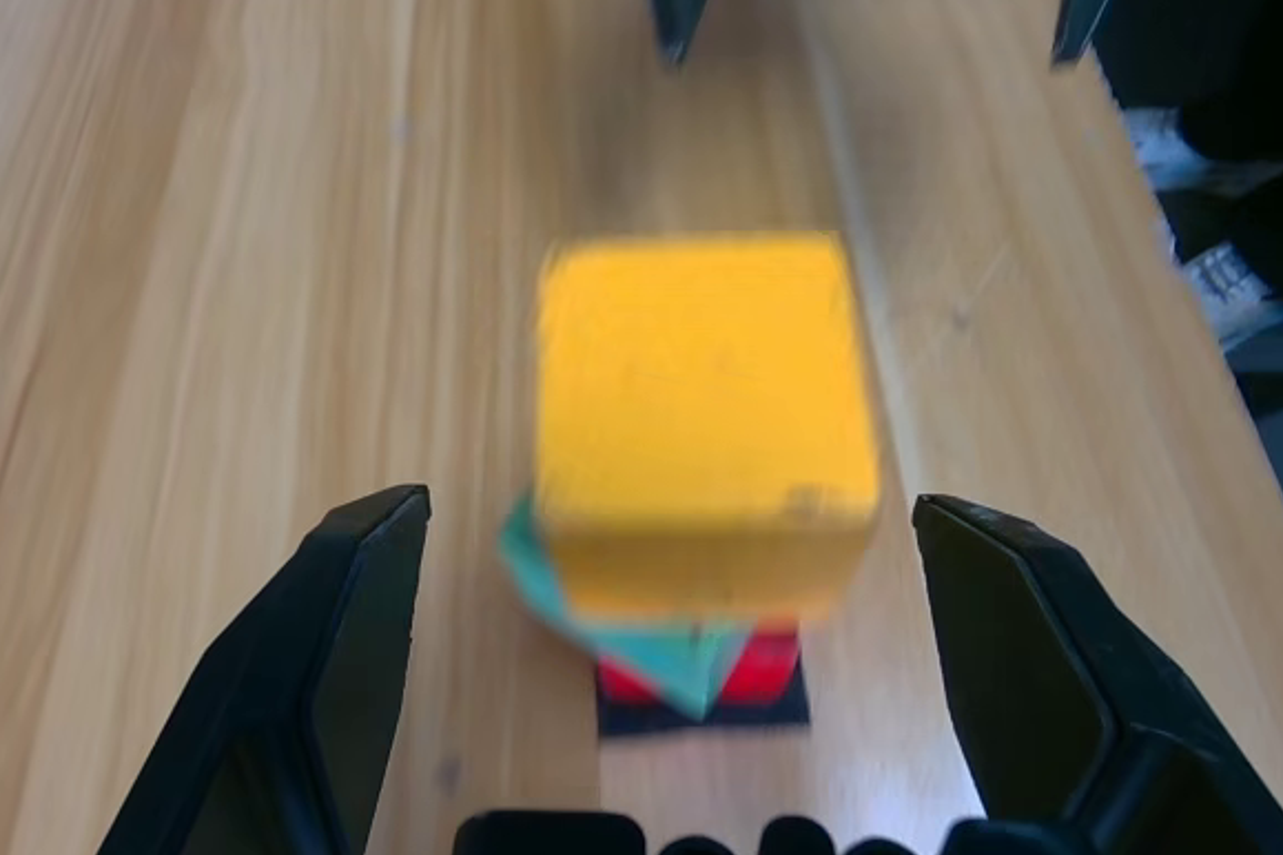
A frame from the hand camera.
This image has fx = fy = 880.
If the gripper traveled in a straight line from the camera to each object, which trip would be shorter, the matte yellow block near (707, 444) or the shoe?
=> the matte yellow block
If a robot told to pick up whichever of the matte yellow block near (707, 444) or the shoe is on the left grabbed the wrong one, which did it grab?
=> the shoe
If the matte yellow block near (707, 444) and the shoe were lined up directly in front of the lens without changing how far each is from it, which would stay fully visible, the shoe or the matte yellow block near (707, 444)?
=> the matte yellow block
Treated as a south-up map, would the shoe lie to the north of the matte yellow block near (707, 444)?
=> no
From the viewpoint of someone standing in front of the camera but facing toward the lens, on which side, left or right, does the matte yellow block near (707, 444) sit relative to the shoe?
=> right
